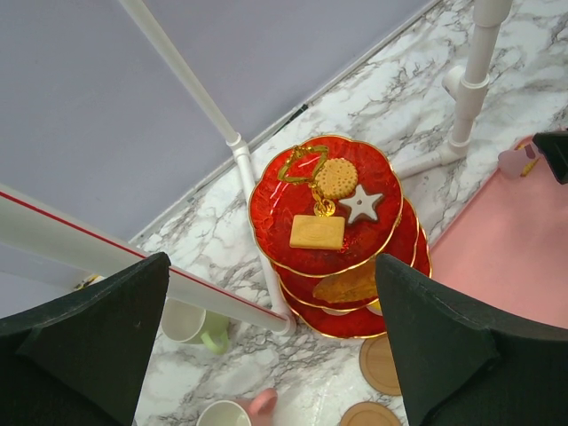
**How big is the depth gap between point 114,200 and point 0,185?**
Point 114,200 is 0.516 m farther back.

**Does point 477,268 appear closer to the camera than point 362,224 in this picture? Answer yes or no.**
no

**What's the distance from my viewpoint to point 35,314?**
Around 0.084 m.

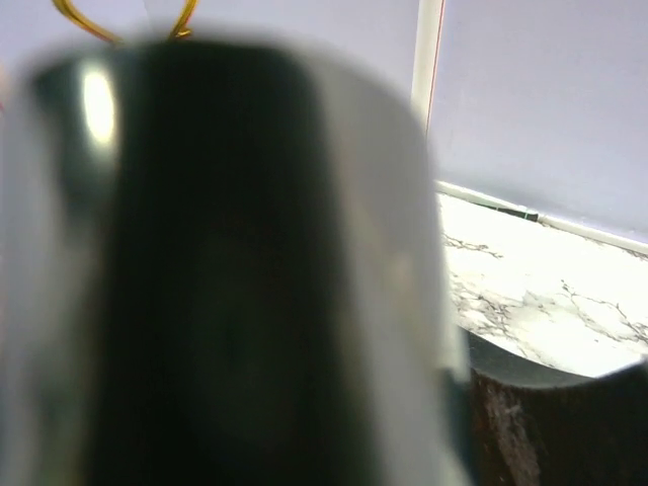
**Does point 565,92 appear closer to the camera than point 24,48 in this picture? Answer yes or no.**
yes

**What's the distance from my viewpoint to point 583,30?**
Around 0.360 m.

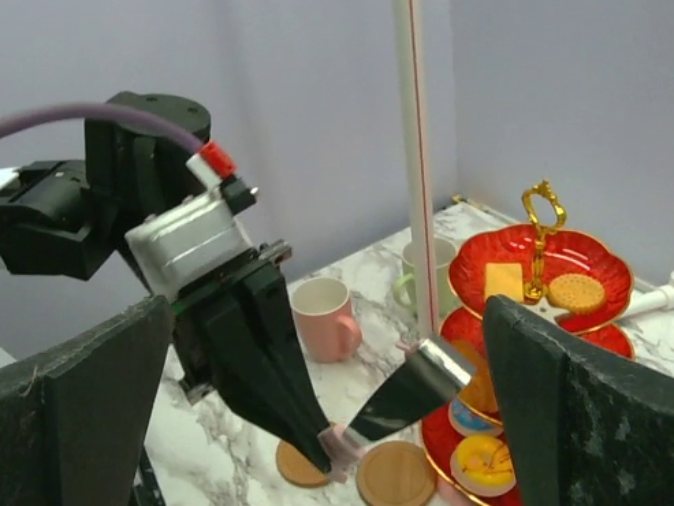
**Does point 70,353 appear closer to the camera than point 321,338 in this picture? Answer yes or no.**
yes

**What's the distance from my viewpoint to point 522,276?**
Around 0.514 m.

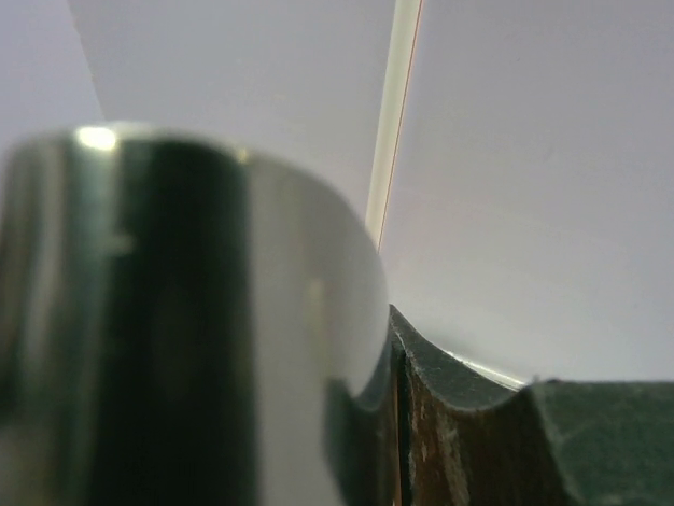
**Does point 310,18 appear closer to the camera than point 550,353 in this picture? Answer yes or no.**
yes

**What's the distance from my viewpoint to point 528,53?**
Around 0.391 m.

